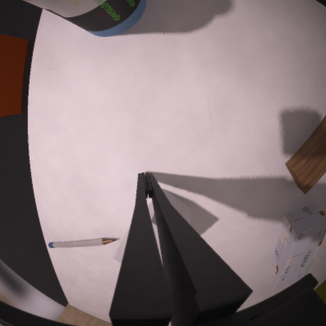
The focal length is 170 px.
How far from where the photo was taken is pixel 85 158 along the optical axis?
15.2cm

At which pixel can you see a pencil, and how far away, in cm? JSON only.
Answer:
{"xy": [81, 243], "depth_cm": 18.8}

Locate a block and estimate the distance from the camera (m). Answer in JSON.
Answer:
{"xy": [318, 153], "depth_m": 0.101}

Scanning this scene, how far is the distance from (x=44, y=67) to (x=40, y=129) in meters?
0.068

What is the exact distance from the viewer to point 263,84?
0.357 ft

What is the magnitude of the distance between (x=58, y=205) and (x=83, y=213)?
38 millimetres

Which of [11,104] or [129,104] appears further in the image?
[11,104]

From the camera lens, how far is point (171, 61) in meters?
0.113

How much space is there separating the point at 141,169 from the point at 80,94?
3.46 inches

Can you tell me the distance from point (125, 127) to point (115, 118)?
11 millimetres

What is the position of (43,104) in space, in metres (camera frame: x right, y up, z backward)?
(-0.122, 0.060, -0.139)

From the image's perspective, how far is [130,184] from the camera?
0.154 metres

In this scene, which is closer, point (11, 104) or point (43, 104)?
point (43, 104)

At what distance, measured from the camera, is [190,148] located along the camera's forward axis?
5.31 inches

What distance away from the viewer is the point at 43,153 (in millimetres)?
159

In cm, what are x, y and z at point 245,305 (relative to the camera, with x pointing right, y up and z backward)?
(16.1, -25.8, -21.1)

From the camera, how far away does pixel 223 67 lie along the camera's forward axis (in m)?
0.110

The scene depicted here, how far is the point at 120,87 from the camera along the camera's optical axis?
0.411ft
